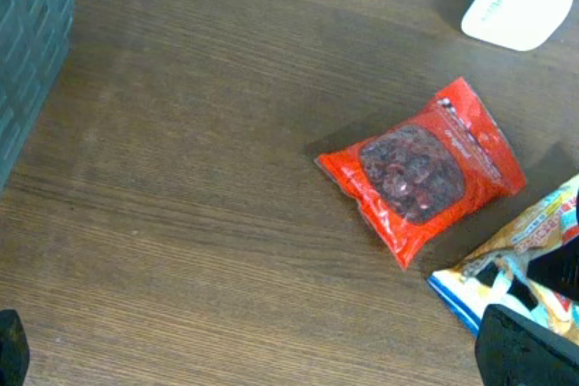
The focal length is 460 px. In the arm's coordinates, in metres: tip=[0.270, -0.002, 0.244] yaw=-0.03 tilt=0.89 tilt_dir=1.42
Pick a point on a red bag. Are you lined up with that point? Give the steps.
Red bag: pixel (421, 174)
Going straight down, the gripper lands at: (199, 365)
Gap right in the image: about 0.174 m
Gap up in the image: about 0.147 m
Image right, in the arm's axes = (cos(yaw), sin(yaw)) = (cos(-0.03), sin(-0.03)) = (1.000, -0.030)
Image up, in the arm's axes = (-sin(yaw), cos(yaw)) = (0.030, 1.000)
Move = gap right * image right + gap up * image up = 0.174 * (1.000, -0.030) + 0.147 * (0.030, 1.000) = (0.178, 0.142) m
New position = tip + move = (0.270, -0.002) + (0.178, 0.142) = (0.448, 0.140) m
Distance to move = sqrt(0.178^2 + 0.142^2) = 0.228 m
Lined up (within 0.02 m)? 0.228 >= 0.02, so no
